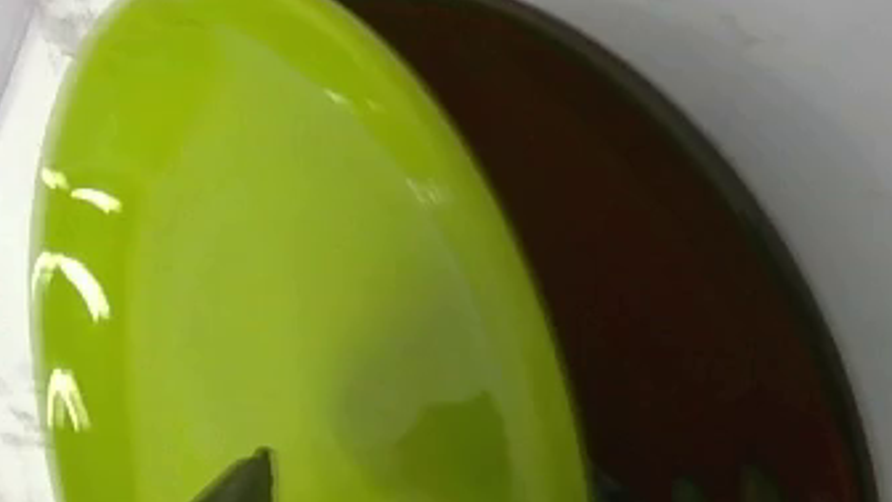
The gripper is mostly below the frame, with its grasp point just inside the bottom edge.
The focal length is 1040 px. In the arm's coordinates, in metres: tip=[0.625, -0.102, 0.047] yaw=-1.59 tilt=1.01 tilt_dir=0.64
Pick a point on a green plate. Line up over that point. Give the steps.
Green plate: pixel (274, 258)
Where the gripper would land: (445, 477)
Error right in the image: about -0.035 m
Error up in the image: about 0.031 m
Image right, in the arm's axes = (cos(yaw), sin(yaw)) = (cos(-1.59), sin(-1.59)) = (-0.019, -1.000)
Image up, in the arm's axes = (-sin(yaw), cos(yaw)) = (1.000, -0.019)
Move = error right * image right + error up * image up = -0.035 * (-0.019, -1.000) + 0.031 * (1.000, -0.019) = (0.032, 0.034) m
Goal = tip + move = (0.625, -0.102) + (0.032, 0.034) = (0.657, -0.068) m
Distance to move = sqrt(0.032^2 + 0.034^2) = 0.047 m
Lined up before the move (within 0.02 m)? 0.047 >= 0.02, so no
